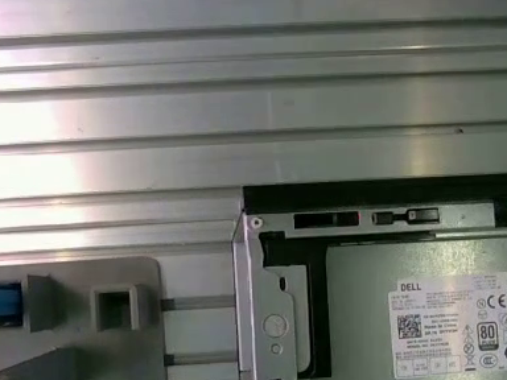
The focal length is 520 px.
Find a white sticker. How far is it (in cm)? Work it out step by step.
Location: (499, 321)
Edges: (474, 276), (482, 371)
Span in pixels = sqrt((482 - 474)**2 + (371 - 276)**2) = 95 px
True span ~ 4.1 cm
Distance = focal length * true span / span in pixels = 520 * 4.1 / 95 = 22.4 cm
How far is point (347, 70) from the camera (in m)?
0.388
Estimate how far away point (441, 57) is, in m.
0.390
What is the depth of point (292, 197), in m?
0.213
